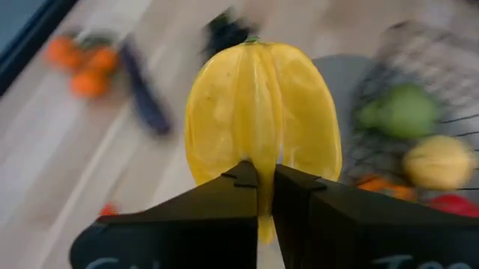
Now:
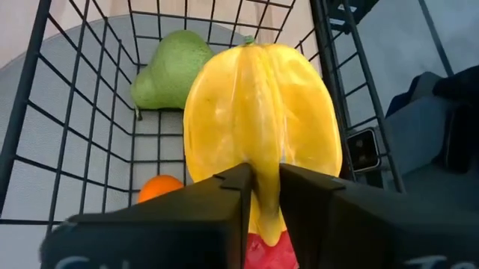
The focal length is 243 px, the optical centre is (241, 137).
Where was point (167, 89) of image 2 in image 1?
[396, 123]
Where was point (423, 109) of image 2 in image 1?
out of view
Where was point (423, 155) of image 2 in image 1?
out of view
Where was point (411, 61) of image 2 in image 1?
out of view
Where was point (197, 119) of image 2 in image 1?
moved
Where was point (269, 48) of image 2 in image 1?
moved
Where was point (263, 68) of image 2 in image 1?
moved
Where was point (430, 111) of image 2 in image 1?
out of view
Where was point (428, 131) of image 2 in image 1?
out of view
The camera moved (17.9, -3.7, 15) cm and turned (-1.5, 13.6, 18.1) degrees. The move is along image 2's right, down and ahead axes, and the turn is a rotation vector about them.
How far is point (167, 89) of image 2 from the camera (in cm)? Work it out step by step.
In image 1: (396, 123)
Lens distortion: small
Without the rotation = (396, 123) rotated by (1.5, -13.6, -18.1) degrees = (314, 84)
Disparity in x = 314 − 167 = 147 px
Pixels from centre = 314 − 241 = 73 px
Depth = (focal length × move right − pixels from centre × move ahead) / disparity = (243 × 17.9 − 73 × 15) / 147 = (4349.7 − 1095) / 147 = 3254.7 / 147 = 22.1 cm
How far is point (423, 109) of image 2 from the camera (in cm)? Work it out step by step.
In image 1: out of view, so can't triangulate
Estimated depth ≈ 57.8 cm
